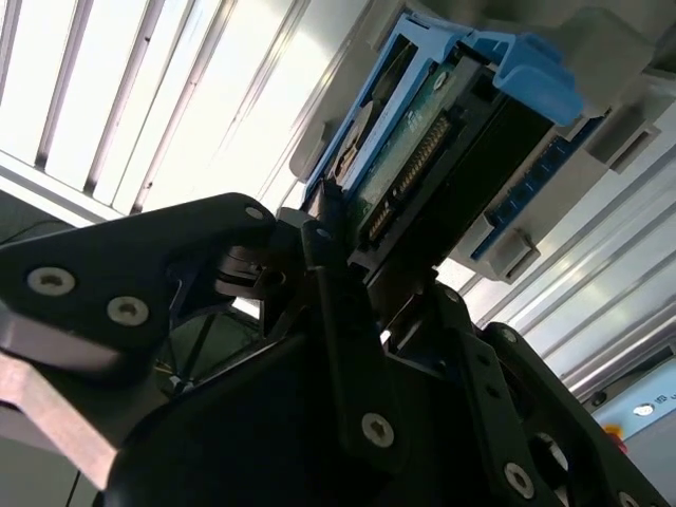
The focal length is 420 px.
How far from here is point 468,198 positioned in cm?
11.0

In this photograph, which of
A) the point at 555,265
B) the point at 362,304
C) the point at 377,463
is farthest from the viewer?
the point at 555,265

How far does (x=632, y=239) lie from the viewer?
0.345m

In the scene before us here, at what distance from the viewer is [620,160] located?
0.282 meters

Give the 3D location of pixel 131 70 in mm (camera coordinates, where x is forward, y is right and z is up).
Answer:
(294, -145, 129)

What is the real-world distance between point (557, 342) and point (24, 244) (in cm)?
44.1

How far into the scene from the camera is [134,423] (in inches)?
2.41

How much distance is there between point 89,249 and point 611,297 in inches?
16.65

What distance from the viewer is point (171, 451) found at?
0.055 meters

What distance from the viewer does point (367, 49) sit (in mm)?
273

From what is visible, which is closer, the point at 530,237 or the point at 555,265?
the point at 530,237

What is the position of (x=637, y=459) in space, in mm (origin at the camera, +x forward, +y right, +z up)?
(442, 322, -223)

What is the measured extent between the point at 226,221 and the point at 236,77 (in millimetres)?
228

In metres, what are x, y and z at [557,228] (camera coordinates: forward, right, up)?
(0.343, 0.182, 0.019)

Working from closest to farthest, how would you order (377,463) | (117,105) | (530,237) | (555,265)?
1. (377,463)
2. (117,105)
3. (530,237)
4. (555,265)

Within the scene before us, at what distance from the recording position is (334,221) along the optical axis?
136 mm

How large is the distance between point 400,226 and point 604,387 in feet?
1.392

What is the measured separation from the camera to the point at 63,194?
34.6cm

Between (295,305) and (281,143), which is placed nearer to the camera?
(295,305)

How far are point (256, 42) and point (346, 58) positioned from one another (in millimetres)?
62

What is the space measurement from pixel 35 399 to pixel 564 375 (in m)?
0.476

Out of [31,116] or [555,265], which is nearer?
[31,116]

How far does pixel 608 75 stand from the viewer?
0.149 metres
